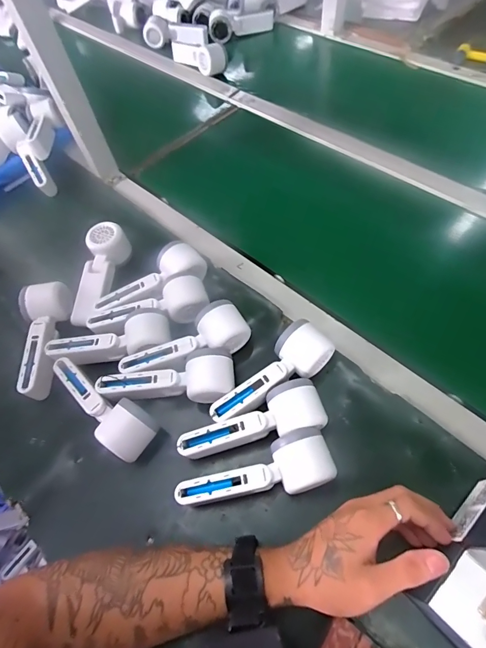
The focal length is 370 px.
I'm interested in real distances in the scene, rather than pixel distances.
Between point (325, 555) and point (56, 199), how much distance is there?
2.415 feet

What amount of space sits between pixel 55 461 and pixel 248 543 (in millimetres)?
263

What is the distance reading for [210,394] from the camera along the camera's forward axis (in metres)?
0.443

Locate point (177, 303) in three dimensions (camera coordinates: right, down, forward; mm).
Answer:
(-91, -28, 517)

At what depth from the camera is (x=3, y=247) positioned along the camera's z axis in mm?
672

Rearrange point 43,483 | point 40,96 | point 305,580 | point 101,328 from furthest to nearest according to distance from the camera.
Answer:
point 40,96, point 101,328, point 43,483, point 305,580

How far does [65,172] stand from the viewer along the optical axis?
0.718 m

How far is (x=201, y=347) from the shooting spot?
472mm

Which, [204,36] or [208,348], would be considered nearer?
[208,348]

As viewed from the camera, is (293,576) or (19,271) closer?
(293,576)

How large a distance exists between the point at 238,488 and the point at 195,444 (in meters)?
0.067

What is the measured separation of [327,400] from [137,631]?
0.970 feet

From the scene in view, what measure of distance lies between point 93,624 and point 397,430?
0.351 meters

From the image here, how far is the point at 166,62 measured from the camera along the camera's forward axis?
1.088m

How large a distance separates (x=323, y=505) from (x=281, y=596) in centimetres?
10.5

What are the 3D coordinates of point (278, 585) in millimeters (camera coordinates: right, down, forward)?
(31, 230, 328)

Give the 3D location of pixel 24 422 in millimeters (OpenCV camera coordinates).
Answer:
(-287, 130, 489)

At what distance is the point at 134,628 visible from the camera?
0.320 metres

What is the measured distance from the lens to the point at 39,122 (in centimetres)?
70.4

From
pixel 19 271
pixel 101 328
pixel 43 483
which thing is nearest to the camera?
pixel 43 483

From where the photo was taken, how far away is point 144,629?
323 mm

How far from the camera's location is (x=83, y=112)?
62.8 centimetres

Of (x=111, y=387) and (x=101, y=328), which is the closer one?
(x=111, y=387)
